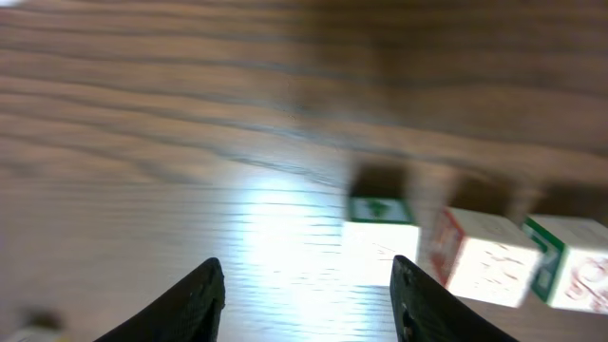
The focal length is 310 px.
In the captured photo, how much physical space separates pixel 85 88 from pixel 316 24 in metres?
0.122

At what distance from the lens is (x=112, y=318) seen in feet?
0.663

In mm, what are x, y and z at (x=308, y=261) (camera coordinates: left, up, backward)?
(-4, -51, -172)

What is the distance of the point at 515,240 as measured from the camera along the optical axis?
12.8 centimetres

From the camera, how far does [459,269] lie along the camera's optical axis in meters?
0.130

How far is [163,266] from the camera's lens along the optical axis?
0.184 m

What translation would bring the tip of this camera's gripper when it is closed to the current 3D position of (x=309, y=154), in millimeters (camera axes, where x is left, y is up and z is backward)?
(-4, 42, -59)

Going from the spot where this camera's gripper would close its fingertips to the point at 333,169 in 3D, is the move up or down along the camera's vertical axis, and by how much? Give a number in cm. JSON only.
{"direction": "up", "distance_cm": 3.5}

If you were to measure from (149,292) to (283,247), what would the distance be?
0.307 ft

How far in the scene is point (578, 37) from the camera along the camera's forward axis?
0.413 ft

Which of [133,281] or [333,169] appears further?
[133,281]

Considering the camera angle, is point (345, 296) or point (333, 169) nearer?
point (333, 169)

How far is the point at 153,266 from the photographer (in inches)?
7.30

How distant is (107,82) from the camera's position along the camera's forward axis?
0.507 feet

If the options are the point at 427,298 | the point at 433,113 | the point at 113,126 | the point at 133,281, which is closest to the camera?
the point at 427,298

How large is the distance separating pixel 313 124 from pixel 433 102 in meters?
0.056

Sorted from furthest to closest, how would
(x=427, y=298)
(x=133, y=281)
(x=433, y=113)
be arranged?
(x=133, y=281) → (x=433, y=113) → (x=427, y=298)

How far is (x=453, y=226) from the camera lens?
140 millimetres

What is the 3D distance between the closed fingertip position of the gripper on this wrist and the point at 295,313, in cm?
10.3

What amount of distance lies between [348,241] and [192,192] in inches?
3.49

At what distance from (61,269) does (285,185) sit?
159 millimetres

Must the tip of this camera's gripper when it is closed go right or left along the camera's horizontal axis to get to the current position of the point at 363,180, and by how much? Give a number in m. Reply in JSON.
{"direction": "right", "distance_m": 0.031}

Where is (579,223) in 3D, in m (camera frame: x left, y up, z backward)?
(-0.130, -0.025, -0.143)

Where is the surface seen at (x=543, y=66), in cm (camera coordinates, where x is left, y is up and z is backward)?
(-10.4, 4.4, -13.0)

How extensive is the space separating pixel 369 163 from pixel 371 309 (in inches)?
3.43

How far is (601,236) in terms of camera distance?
13.4 centimetres

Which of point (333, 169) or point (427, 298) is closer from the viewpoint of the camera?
point (427, 298)
